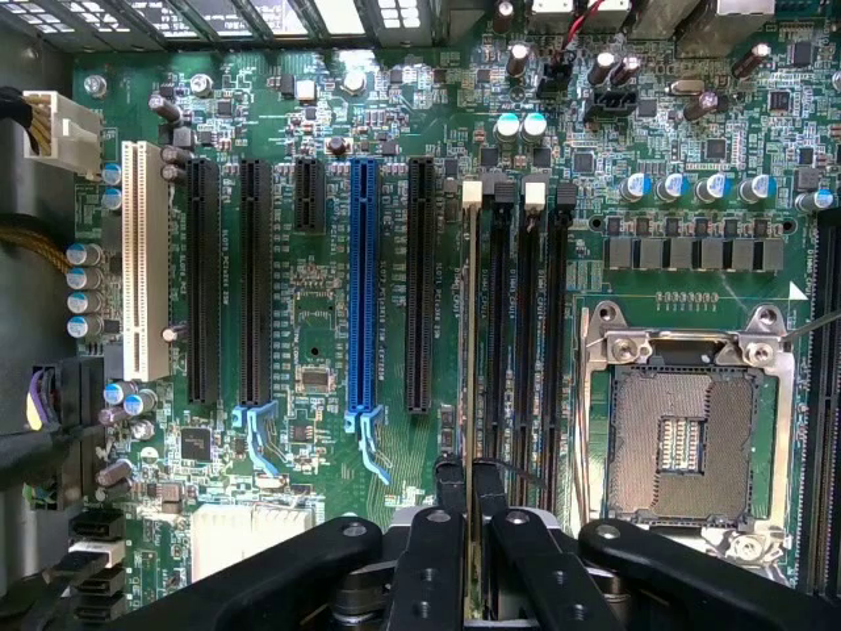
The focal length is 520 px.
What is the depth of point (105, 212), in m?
0.195
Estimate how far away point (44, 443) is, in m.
0.145
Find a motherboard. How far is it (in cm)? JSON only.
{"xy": [527, 246], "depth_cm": 18.4}
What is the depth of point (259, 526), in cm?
19.3
